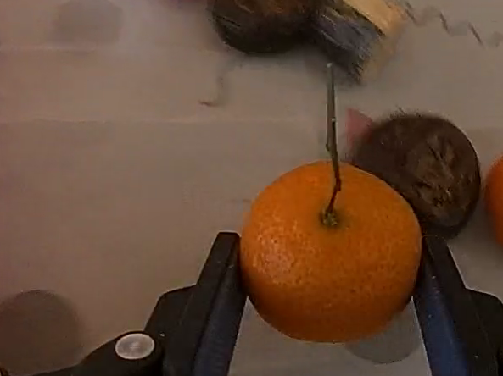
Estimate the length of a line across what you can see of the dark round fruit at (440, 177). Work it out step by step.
True size ≈ 4.4 cm
Edge pixels: (378, 120), (475, 210)
Size in the image = √((475 − 378)² + (210 − 120)²) = 132 px
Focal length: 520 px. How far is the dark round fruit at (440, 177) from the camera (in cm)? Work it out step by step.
Distance = focal length × true size ÷ size in the image = 520 × 4.4 ÷ 132 = 17.3 cm
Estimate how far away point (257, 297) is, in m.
0.10
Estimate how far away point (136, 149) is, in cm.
16.7
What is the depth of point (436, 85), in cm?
21.3
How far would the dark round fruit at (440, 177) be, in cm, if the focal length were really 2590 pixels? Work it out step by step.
Distance = focal length × true size ÷ size in the image = 2590 × 4.4 ÷ 132 = 86.3 cm
